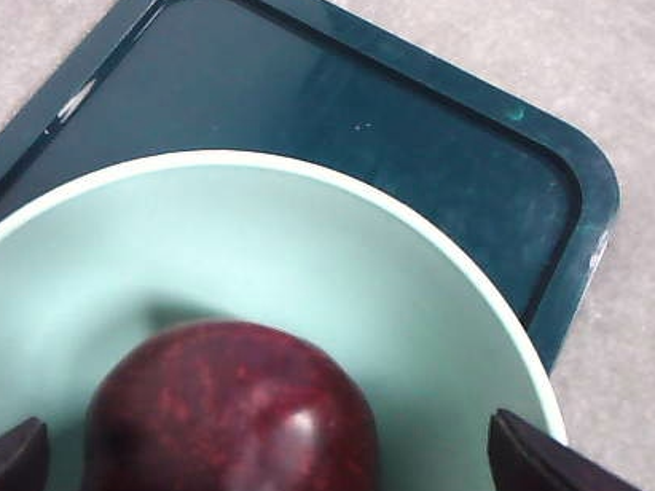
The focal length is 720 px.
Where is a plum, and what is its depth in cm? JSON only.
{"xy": [230, 480], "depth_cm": 12.3}
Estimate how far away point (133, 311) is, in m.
0.165
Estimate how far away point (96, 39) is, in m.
0.226
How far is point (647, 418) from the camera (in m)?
0.195
